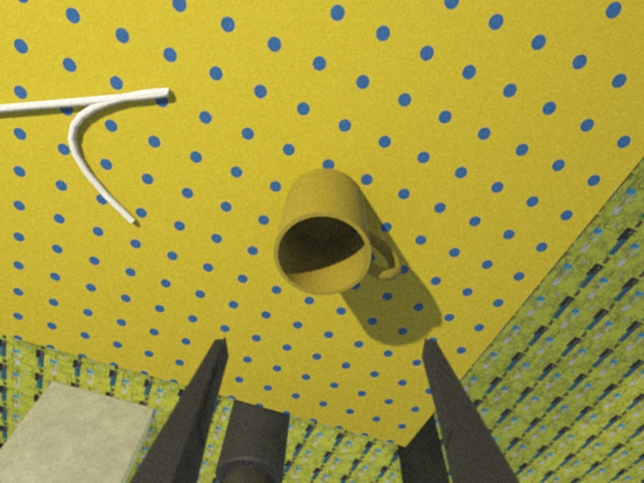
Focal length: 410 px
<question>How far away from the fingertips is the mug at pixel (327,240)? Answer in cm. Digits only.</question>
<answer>22.1</answer>
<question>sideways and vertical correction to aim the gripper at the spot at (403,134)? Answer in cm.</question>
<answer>right 6.2 and up 1.6</answer>
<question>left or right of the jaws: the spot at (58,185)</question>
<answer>left</answer>
